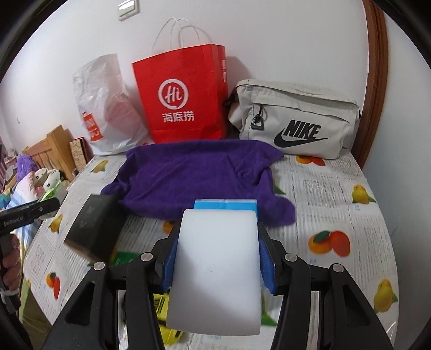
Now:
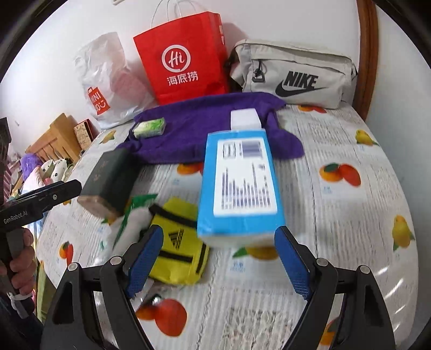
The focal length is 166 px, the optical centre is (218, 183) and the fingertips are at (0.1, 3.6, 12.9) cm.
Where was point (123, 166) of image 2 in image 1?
[109, 215]
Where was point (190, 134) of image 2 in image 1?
[181, 184]
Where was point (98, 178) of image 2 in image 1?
[84, 226]
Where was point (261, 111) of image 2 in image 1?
[256, 166]
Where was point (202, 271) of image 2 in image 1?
[181, 335]
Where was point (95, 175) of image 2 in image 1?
[81, 221]
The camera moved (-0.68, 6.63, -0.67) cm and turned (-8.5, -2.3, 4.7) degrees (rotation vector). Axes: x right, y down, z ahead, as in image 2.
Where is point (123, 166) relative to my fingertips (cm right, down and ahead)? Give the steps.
Same point in image 1: (109, 215)
Lens distortion: too large to triangulate
Estimated depth ≈ 25.9 cm
Right of the camera ≈ -16.9 cm
Down from the camera ≈ -3.0 cm
Offset = (right, down, depth) - fingertips = (-16.9, -3.0, 25.9) - (0.1, 3.6, 12.9) = (-17.0, -6.6, 13.0) cm
If I closed now, would that point be between the fingertips? no
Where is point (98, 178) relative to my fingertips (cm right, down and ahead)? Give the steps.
Same point in image 1: (84, 226)
Lens distortion: too large to triangulate
Estimated depth ≈ 22.9 cm
Right of the camera ≈ -20.4 cm
Down from the camera ≈ -0.7 cm
Offset = (right, down, depth) - fingertips = (-20.4, -0.7, 22.9) - (0.1, 3.6, 12.9) = (-20.5, -4.3, 10.0) cm
If I closed now, would that point be between the fingertips? no
